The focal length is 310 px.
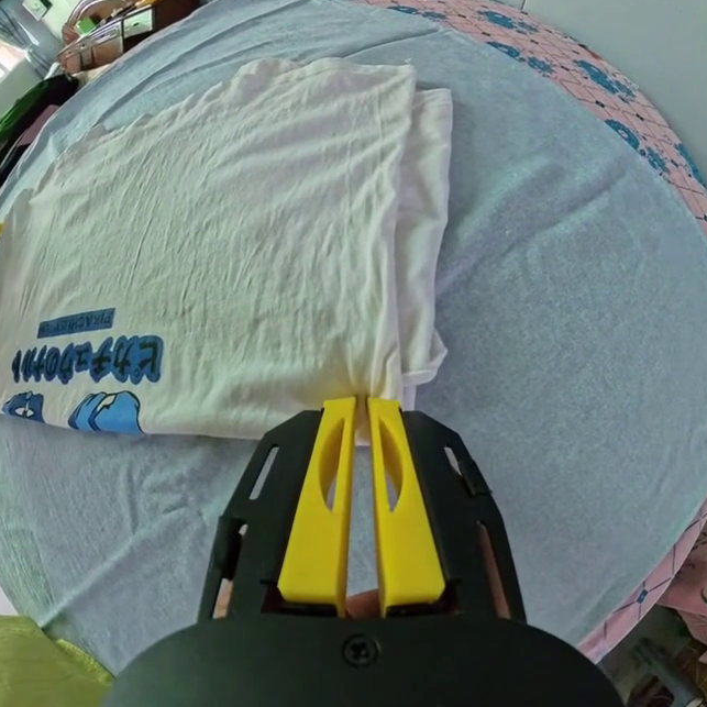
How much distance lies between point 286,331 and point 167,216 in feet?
0.567

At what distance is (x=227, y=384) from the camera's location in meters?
0.194

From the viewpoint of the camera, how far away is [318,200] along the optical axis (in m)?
0.219

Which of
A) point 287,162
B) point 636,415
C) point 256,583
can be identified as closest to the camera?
point 256,583

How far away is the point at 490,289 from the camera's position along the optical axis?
0.662 feet

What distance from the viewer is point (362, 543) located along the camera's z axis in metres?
0.175

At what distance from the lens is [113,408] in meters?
0.198

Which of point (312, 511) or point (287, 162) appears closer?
point (312, 511)

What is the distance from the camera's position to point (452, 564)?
0.055 meters

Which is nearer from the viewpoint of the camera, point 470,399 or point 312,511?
point 312,511

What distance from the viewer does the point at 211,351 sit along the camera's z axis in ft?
0.666

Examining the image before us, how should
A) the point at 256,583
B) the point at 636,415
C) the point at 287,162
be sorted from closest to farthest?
1. the point at 256,583
2. the point at 636,415
3. the point at 287,162

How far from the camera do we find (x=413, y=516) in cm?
6.8

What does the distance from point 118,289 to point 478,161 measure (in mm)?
326

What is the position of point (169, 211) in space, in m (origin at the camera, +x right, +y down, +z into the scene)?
(-0.163, -0.134, 0.240)

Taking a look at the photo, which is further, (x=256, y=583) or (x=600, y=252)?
(x=600, y=252)

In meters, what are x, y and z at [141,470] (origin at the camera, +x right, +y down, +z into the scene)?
(-0.171, 0.083, 0.198)

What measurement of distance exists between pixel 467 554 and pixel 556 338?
189 millimetres

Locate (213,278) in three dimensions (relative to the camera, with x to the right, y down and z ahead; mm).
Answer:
(-102, -58, 215)

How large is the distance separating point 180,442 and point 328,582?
0.630 feet

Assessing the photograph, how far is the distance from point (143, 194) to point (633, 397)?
472 mm

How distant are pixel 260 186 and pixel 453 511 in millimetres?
260

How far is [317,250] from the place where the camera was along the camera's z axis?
8.20 inches
